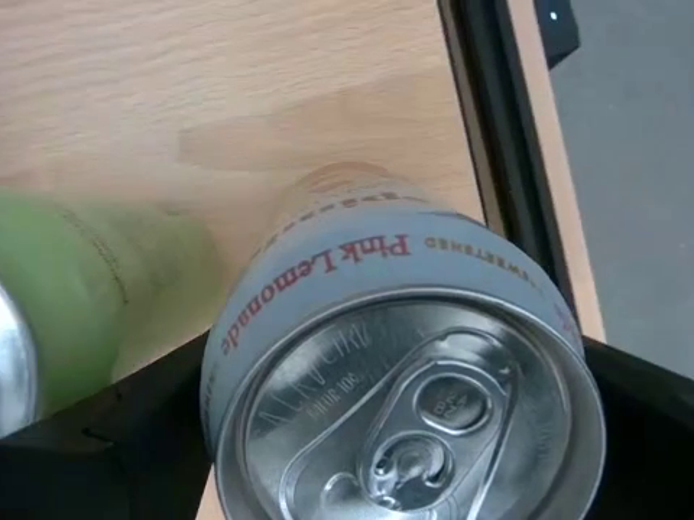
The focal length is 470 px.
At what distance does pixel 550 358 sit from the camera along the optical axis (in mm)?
70

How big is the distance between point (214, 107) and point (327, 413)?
163mm

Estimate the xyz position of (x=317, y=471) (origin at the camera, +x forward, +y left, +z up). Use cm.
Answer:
(7.1, 0.5, -3.2)

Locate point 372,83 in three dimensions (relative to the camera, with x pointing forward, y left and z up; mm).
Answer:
(198, -11, 74)

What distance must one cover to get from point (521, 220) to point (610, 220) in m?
0.934

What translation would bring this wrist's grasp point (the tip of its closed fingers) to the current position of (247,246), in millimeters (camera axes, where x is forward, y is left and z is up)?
(92, 51, 25)

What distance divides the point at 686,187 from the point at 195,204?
1150mm

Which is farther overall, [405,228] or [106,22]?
[106,22]

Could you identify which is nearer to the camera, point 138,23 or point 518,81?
point 138,23

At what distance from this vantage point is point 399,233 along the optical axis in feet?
0.238

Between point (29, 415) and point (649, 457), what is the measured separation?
9.4 centimetres

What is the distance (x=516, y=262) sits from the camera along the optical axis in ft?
0.246

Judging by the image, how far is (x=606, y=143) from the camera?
3.287 feet

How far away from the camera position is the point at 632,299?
3.373 feet

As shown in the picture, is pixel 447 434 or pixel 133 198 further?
pixel 133 198

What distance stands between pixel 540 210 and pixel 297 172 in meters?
0.116

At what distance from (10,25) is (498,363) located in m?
0.229

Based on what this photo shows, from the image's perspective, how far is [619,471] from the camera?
7.4 cm

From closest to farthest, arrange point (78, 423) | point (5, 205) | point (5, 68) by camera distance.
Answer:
point (78, 423), point (5, 205), point (5, 68)

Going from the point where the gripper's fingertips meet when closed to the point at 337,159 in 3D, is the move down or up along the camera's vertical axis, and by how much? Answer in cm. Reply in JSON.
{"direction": "up", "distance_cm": 6.2}

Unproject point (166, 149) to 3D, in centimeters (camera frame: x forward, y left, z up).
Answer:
(19.6, 7.6, 4.7)

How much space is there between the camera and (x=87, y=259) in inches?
3.51

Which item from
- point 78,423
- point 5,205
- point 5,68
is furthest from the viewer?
point 5,68

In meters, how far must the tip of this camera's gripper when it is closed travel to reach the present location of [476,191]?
0.116

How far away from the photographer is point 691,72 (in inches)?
39.43

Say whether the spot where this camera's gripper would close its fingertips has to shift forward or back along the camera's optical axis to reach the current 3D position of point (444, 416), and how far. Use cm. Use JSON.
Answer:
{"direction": "back", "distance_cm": 3.9}

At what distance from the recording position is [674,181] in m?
1.017
